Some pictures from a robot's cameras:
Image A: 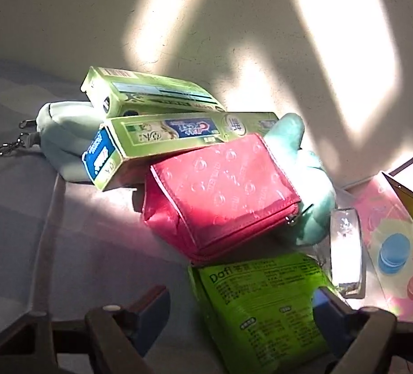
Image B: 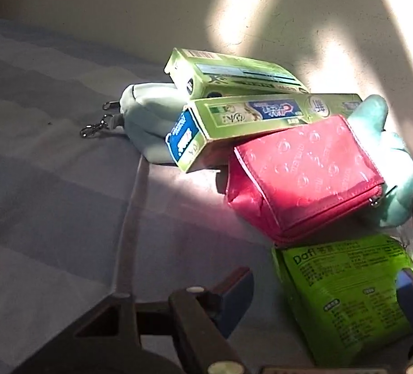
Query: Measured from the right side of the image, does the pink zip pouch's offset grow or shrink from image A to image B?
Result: shrink
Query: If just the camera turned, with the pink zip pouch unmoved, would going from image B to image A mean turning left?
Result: no
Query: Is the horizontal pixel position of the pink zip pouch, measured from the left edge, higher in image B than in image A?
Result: yes
